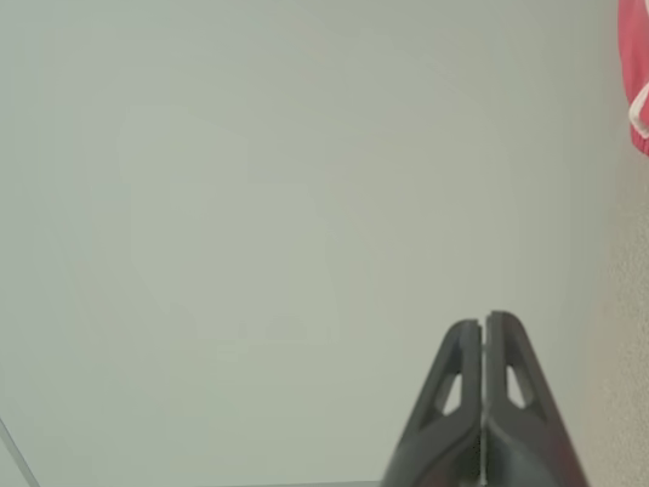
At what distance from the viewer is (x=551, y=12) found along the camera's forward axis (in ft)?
2.03

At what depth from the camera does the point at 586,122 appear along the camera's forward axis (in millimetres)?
657

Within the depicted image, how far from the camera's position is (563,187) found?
70.7cm

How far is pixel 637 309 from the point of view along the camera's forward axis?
0.34 meters

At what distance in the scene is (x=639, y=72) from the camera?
0.594ft

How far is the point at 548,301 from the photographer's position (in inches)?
30.88

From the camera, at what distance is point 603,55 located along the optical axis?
618 mm

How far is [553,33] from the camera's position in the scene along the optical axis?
627 mm

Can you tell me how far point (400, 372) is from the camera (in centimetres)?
86.5
